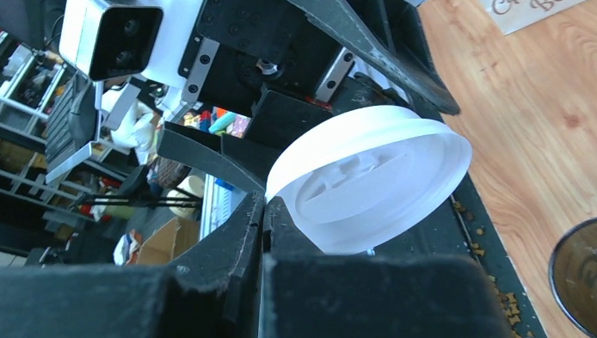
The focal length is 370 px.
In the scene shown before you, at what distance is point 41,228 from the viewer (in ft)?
13.747

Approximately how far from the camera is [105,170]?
4320 millimetres

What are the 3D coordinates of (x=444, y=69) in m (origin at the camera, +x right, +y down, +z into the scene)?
(0.215, -0.148, 0.550)

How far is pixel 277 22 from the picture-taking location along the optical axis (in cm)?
19.4

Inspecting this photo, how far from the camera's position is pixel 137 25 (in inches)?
6.88

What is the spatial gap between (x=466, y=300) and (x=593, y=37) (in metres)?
0.513

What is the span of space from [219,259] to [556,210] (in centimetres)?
40.0

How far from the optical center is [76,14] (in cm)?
16.4

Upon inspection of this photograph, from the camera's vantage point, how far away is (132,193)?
2.548 m

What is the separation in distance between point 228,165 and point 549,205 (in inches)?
13.34

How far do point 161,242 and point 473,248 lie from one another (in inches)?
69.45

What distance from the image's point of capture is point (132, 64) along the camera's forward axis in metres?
0.189

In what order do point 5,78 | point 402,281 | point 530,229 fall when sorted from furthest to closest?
1. point 5,78
2. point 530,229
3. point 402,281

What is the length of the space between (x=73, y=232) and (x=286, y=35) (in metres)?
4.828

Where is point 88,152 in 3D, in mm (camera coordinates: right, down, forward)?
(-330, -25, 560)

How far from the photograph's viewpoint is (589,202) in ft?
1.174

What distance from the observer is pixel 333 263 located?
3.5 centimetres

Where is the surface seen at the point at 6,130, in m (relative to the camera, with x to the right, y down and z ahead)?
(-3.217, -0.423, 3.858)

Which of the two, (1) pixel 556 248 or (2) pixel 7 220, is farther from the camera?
(2) pixel 7 220

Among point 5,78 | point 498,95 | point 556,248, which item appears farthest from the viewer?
point 5,78

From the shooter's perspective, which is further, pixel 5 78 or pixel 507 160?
pixel 5 78

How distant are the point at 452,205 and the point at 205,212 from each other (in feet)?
2.098

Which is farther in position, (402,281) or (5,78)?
(5,78)
